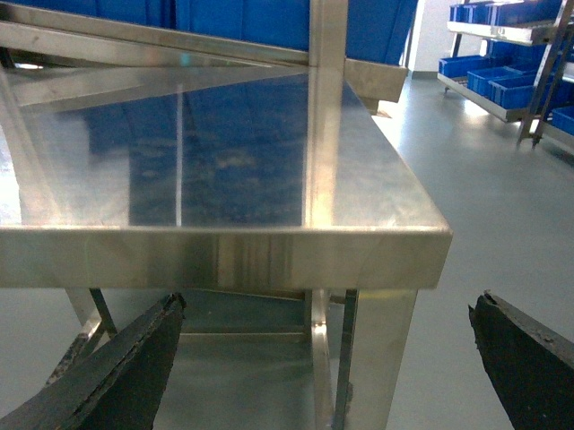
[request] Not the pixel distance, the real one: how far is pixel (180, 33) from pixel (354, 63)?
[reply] About 13.3 in
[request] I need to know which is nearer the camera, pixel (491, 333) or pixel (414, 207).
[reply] Pixel (491, 333)
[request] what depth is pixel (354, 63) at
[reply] About 27.7 in
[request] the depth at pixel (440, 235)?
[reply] About 7.3 in
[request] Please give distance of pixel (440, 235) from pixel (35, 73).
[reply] About 28.0 in
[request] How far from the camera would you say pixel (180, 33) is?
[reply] About 26.7 in
